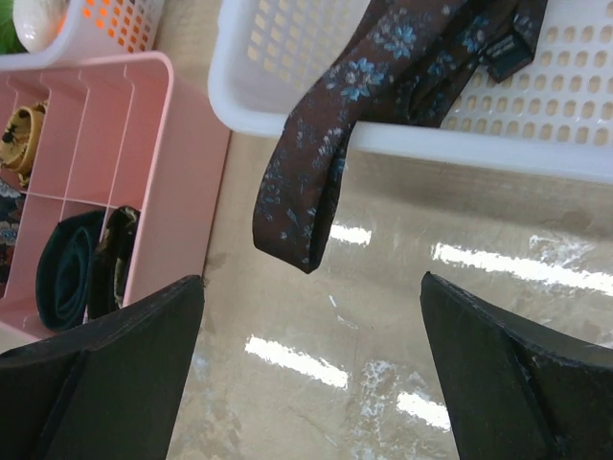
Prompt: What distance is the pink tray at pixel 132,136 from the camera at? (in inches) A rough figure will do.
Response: 12 inches.

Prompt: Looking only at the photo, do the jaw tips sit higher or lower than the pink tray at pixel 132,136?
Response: Lower.

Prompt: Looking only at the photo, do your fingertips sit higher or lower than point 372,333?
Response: Higher.

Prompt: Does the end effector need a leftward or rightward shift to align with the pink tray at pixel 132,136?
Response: Left.

